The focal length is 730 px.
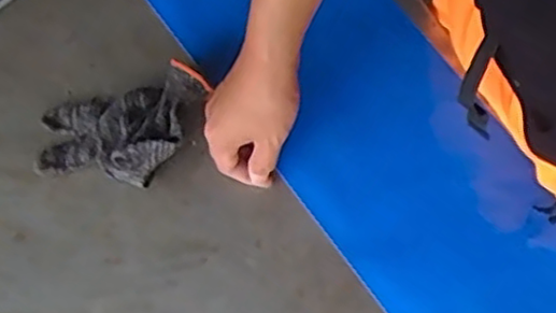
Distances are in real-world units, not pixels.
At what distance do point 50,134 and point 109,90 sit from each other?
0.236 ft

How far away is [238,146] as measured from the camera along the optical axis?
2.101ft

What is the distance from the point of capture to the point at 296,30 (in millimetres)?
582

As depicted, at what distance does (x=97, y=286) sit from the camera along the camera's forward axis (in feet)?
2.191

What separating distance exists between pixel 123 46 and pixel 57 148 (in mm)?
124

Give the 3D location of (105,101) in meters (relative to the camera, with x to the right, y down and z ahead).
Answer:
(-0.169, -0.053, 0.725)

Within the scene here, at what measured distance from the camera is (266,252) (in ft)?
2.207

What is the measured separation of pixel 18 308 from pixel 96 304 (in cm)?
7.3

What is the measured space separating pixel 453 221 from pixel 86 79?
0.389m

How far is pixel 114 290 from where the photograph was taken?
66.5 centimetres

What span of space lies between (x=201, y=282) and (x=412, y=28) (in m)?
0.348

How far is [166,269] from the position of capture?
2.193 feet

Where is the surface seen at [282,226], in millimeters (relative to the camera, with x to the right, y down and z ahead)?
(4, 66, 680)

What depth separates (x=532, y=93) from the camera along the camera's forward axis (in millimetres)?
524

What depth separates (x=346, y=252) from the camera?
26.77 inches

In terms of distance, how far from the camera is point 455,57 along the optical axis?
2.368 ft

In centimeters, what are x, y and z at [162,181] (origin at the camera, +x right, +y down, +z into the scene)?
(-10.9, 2.4, 69.4)

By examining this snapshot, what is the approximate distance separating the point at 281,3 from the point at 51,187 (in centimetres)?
30.0
